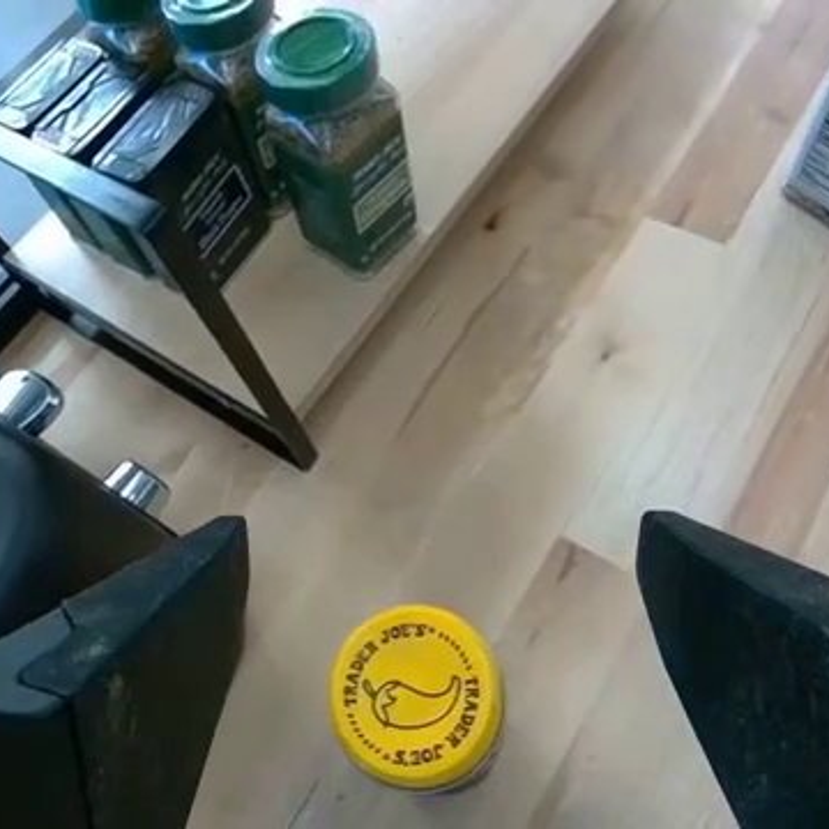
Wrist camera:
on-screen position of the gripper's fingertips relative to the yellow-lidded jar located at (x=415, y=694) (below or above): above
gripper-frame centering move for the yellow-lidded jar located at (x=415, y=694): right by 3 millimetres / down by 88 millimetres
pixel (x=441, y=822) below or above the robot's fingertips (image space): below
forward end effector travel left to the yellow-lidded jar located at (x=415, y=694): 74 millimetres
